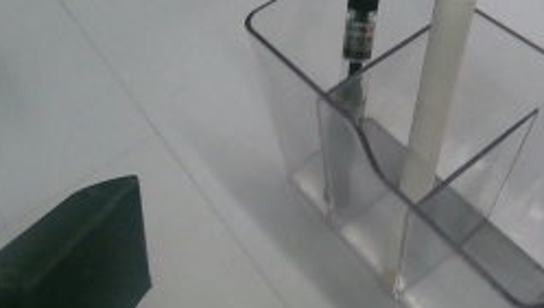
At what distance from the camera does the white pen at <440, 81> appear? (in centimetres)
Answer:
15.6 cm
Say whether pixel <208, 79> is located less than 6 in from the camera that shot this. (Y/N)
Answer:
N
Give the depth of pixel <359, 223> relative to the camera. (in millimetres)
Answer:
196 mm
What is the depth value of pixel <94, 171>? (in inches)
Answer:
10.6 in
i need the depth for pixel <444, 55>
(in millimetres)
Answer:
152 mm
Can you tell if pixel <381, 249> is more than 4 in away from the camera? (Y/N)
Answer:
Y
